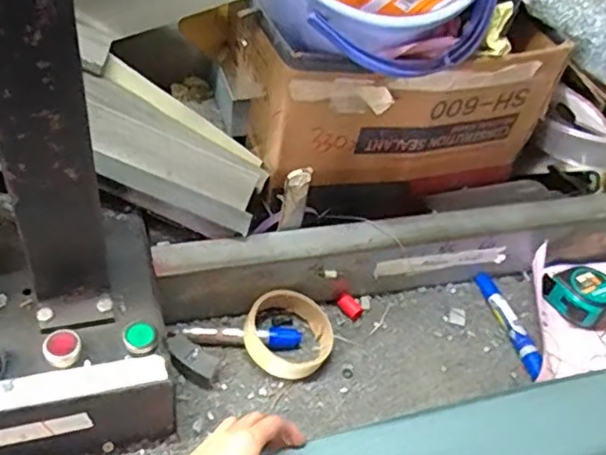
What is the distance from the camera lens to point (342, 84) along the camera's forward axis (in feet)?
1.902

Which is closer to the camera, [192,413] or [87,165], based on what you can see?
[87,165]

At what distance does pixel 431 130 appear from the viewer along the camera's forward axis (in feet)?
2.148

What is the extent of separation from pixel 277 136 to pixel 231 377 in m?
0.242

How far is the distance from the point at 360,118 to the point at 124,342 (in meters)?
0.311

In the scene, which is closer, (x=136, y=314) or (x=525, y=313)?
(x=136, y=314)

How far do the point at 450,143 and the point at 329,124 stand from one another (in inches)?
5.95

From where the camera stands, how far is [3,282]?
0.516m

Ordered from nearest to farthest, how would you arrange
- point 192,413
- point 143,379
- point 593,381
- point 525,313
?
point 143,379
point 192,413
point 593,381
point 525,313

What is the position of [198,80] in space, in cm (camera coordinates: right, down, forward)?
(-13.4, -18.8, 78.2)

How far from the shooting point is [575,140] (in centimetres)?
76.5

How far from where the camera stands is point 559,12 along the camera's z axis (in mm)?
650

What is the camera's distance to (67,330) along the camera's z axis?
1.590 feet

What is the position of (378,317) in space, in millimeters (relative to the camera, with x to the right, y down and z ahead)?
(79, 95, 656)

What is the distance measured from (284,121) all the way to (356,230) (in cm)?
13.1

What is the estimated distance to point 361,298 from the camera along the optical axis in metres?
0.668

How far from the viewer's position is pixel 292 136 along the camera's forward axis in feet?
2.026

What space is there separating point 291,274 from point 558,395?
274 millimetres

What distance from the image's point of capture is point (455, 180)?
2.432 feet

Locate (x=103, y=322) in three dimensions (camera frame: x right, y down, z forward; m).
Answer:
(-0.166, 0.079, 0.505)

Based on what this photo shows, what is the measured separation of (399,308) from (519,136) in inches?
9.65

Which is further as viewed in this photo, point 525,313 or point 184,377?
point 525,313

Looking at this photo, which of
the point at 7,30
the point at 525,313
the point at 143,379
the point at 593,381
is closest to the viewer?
the point at 7,30
